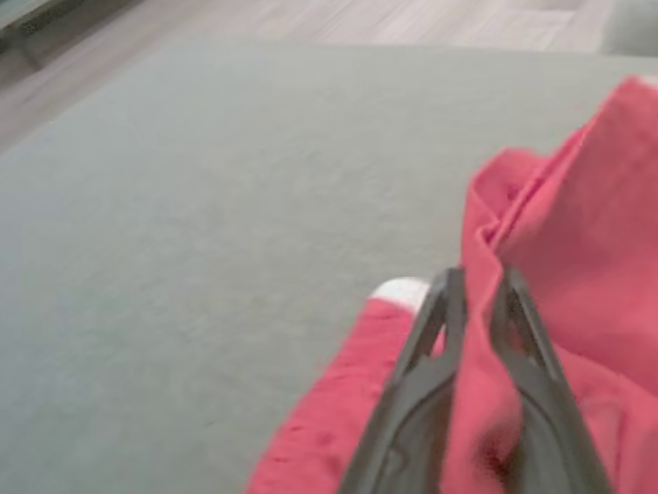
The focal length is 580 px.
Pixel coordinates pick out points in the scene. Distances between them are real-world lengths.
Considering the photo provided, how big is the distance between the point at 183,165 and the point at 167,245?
0.078m

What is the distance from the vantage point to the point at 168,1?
1.989 m

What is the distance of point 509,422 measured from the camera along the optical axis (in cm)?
6.9

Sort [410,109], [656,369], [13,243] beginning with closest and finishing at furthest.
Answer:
[656,369], [410,109], [13,243]

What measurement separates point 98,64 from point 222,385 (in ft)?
5.709

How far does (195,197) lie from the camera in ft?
1.177

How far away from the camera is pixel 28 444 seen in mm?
279

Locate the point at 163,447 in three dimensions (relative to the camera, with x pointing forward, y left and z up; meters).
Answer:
(0.243, 0.062, -0.077)

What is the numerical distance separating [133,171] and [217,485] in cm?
25.2

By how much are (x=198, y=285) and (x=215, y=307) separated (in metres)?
0.021

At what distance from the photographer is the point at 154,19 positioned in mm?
1915

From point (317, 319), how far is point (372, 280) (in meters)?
0.028

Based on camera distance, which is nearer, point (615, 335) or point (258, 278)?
point (615, 335)

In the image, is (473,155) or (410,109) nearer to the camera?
(473,155)

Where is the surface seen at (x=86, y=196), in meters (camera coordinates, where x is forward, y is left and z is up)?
(0.413, 0.151, 0.032)

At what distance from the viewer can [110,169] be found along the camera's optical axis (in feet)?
1.406

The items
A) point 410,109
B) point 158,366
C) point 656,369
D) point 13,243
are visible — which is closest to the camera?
point 656,369

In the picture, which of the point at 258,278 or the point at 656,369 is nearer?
the point at 656,369

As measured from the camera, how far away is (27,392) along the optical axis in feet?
0.989

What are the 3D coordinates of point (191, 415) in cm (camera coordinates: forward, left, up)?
(24.6, 5.2, -6.6)

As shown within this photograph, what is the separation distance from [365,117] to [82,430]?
0.715 ft

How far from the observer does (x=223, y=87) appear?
471 mm

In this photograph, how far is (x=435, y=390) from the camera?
3.00 inches
